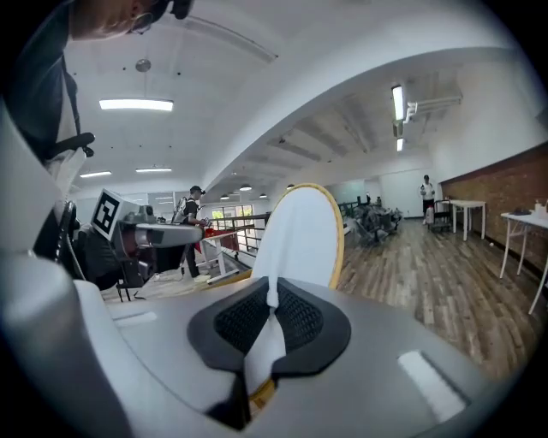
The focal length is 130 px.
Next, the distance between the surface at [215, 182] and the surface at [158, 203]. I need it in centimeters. 281.1 centimeters.
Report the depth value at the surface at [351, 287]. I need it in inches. 52.4 inches.
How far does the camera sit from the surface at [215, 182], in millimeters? 3787 millimeters.
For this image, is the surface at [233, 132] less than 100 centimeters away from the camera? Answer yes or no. No.
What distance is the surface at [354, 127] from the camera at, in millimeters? 3184 millimeters.
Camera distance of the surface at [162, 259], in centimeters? 18.1 centimeters.
